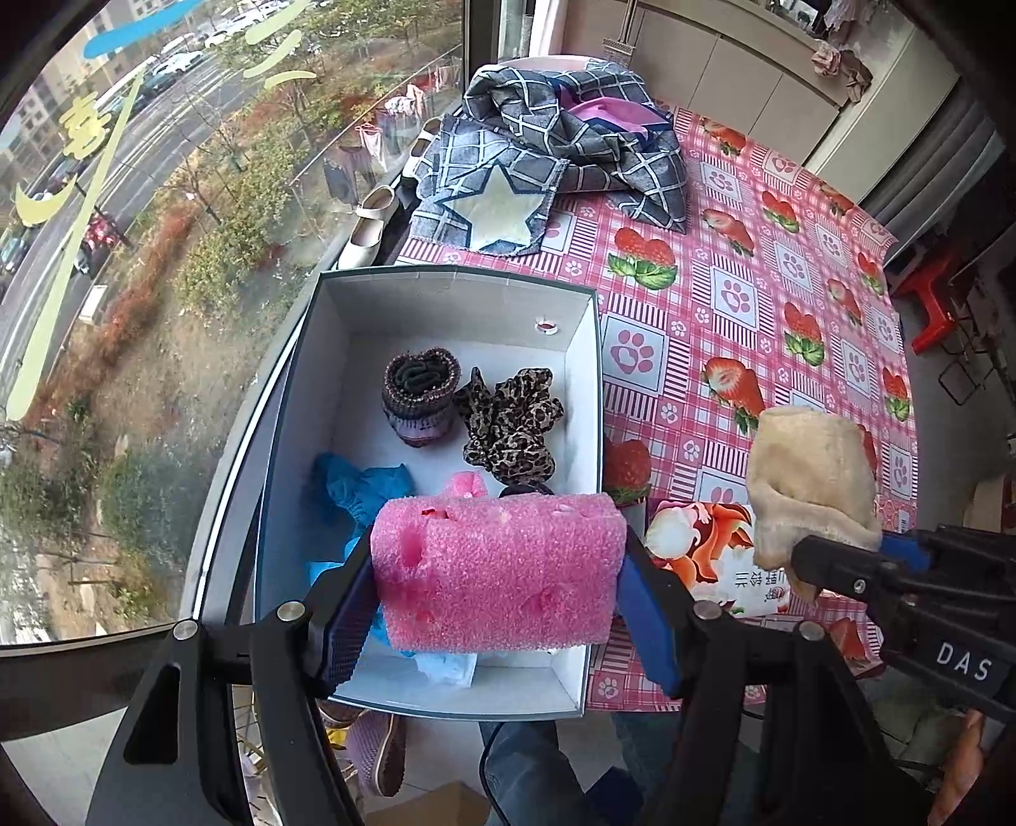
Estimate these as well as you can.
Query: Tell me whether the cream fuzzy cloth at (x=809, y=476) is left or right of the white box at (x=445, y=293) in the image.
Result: right
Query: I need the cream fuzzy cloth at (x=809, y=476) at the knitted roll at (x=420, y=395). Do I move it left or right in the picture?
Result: left
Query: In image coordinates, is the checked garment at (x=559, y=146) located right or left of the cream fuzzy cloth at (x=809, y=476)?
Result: left
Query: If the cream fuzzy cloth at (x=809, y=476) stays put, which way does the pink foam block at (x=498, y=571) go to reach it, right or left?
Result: right
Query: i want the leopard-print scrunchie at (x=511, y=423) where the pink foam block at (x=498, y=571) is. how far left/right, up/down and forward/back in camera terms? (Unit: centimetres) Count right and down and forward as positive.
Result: (-1.0, +4.4, -20.6)
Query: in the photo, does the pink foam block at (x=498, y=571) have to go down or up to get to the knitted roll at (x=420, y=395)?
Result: up
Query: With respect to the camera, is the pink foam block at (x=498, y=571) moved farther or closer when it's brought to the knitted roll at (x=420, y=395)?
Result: farther
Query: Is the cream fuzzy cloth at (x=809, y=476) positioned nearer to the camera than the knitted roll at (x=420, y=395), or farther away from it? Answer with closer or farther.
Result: closer
